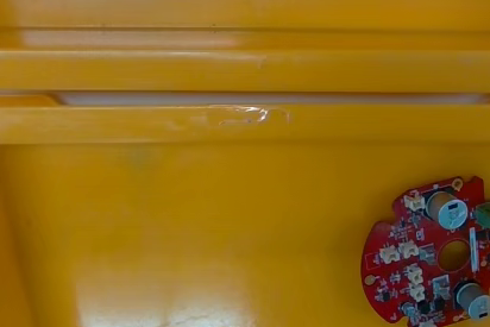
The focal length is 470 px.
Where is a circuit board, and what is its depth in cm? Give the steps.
Position in the image: (409, 265)
Edges: (377, 313), (475, 214)
Span in the image = √((475 - 377)² + (313 - 214)²) = 139 px
True span ≈ 7.7 cm
Distance from the camera = focal length × true span / span in the image = 470 × 7.7 / 139 = 26.0 cm
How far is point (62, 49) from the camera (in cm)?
17.0
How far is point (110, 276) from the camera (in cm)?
26.9
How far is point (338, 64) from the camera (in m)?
0.167
